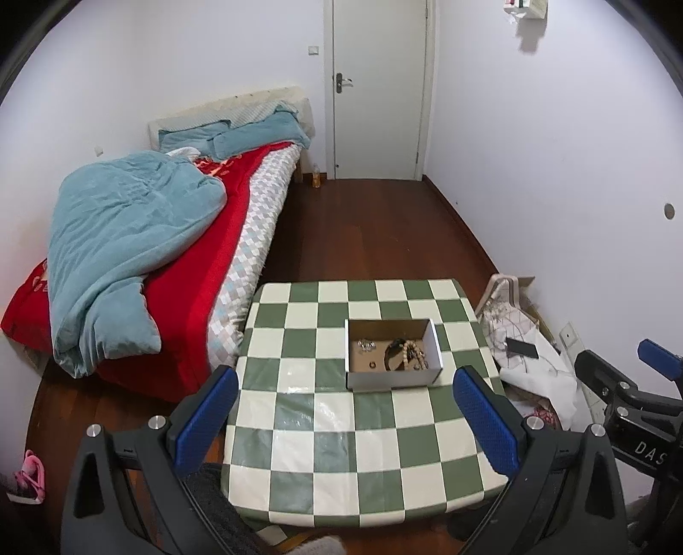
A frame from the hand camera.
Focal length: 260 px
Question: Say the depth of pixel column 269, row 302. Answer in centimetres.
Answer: 65.8 centimetres

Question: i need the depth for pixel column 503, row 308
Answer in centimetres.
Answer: 94.9 centimetres

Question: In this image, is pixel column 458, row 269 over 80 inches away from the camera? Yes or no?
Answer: no

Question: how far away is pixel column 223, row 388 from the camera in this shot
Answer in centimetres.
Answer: 9.7 centimetres

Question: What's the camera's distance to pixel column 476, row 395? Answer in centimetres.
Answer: 8.9 centimetres

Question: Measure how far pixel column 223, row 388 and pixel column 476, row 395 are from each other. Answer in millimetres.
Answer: 104 millimetres

